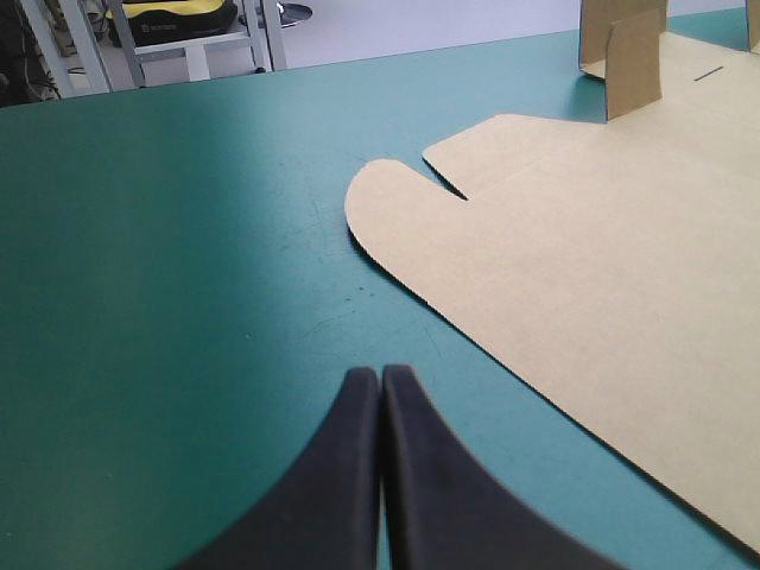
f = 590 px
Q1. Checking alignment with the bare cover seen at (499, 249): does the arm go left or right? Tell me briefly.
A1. It's right for the bare cover seen at (499, 249).

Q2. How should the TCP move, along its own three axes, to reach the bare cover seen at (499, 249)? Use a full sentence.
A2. The gripper should go 0.090 m right, 0.073 m down and 0.293 m forward.

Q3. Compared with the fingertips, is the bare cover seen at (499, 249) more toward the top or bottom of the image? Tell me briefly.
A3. The bare cover seen at (499, 249) is nearer the top of the image than the fingertips.

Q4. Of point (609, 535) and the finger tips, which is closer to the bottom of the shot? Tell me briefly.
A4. Point (609, 535) is nearer the bottom of the shot than the finger tips.

